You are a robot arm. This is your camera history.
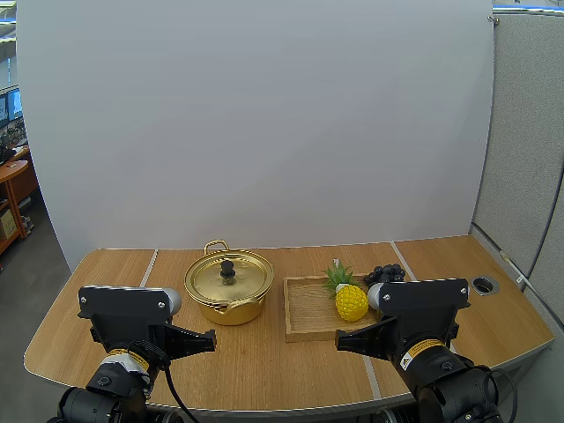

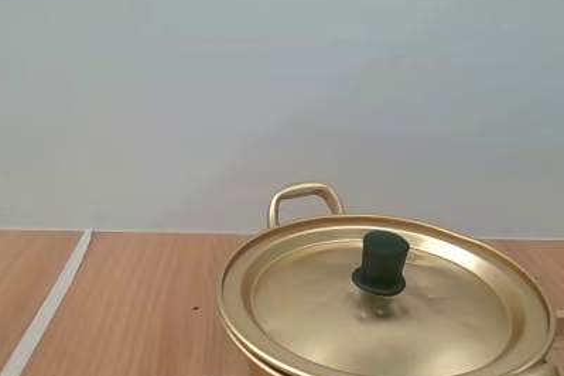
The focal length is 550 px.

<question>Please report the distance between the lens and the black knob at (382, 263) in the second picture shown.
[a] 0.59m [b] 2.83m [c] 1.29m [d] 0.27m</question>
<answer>d</answer>
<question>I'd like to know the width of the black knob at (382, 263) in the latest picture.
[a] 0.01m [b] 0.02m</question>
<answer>b</answer>
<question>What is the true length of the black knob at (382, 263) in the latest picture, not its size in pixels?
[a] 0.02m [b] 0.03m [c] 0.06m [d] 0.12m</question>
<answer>b</answer>
